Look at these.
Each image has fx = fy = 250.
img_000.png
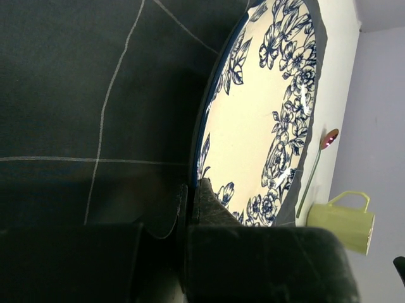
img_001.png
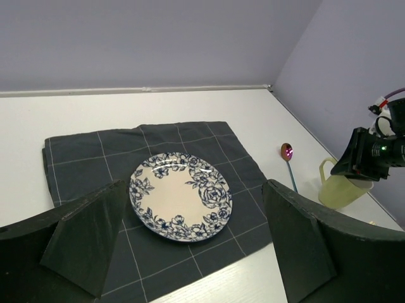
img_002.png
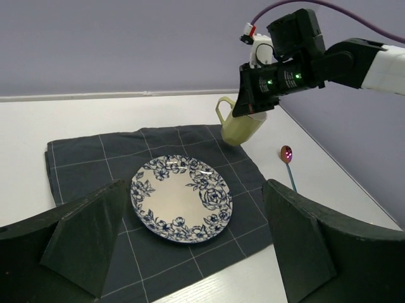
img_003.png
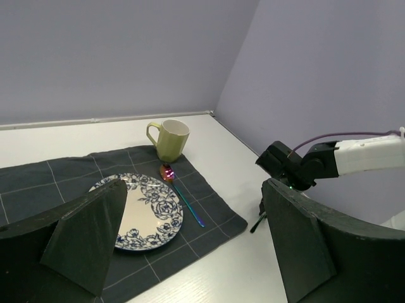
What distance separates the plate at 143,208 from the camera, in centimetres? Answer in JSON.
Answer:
{"value_cm": 56.3}
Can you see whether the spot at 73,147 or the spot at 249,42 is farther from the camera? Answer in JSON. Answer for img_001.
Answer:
{"value": "spot at 249,42"}
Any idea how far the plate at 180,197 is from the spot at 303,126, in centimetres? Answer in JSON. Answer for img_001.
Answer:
{"value_cm": 57.1}
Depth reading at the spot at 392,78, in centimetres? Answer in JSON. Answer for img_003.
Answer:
{"value_cm": 66.0}
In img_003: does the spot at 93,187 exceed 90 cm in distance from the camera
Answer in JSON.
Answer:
{"value": false}
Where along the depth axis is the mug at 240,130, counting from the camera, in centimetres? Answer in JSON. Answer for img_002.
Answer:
{"value_cm": 59.4}
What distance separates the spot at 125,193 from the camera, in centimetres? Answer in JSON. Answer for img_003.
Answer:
{"value_cm": 15.2}
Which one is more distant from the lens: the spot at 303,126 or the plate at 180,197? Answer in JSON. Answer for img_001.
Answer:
{"value": "spot at 303,126"}
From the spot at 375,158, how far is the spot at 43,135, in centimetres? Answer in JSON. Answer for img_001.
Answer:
{"value_cm": 67.9}
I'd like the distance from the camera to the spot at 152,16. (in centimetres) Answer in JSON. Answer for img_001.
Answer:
{"value_cm": 60.6}
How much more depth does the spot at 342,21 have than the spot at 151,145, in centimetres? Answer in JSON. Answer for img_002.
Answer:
{"value_cm": 17.7}
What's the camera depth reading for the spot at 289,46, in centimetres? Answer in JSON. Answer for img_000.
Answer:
{"value_cm": 21.4}
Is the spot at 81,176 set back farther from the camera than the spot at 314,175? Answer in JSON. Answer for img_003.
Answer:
{"value": true}
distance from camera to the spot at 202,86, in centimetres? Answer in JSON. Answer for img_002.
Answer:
{"value_cm": 85.9}
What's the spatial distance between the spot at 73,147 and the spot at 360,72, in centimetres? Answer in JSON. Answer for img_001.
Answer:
{"value_cm": 81.6}
